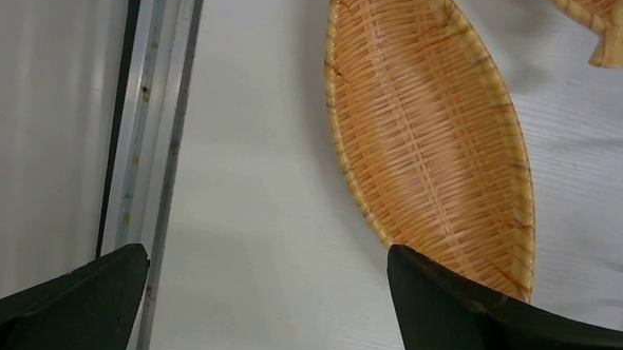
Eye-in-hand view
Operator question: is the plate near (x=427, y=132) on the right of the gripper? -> yes
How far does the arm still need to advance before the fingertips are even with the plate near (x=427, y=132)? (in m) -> Estimated 0.124 meters.
